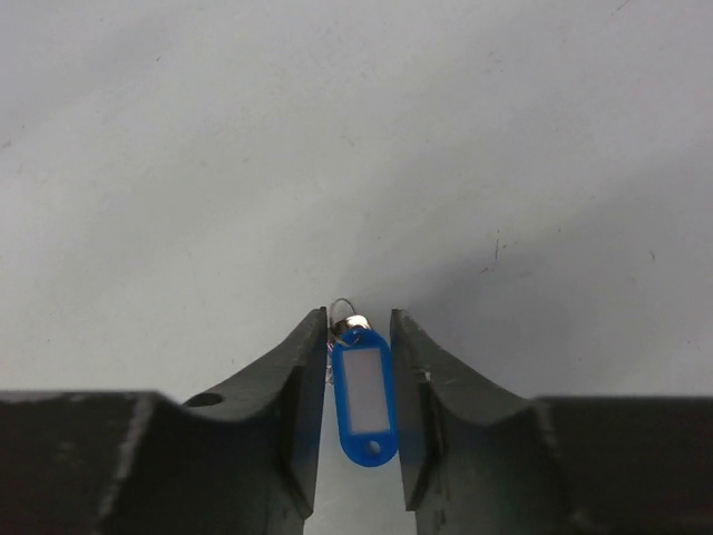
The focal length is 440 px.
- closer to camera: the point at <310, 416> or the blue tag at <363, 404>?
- Pretty sure it's the point at <310, 416>.
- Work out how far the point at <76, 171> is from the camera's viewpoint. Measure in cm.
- Around 18.7 centimeters.
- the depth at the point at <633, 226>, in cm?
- Maybe 16.0 centimeters.
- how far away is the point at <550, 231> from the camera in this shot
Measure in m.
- Estimated at 0.161 meters.
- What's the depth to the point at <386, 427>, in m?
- The point at <386, 427> sits about 0.155 meters away.
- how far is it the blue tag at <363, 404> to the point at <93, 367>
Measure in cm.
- It's about 10.9 centimeters.
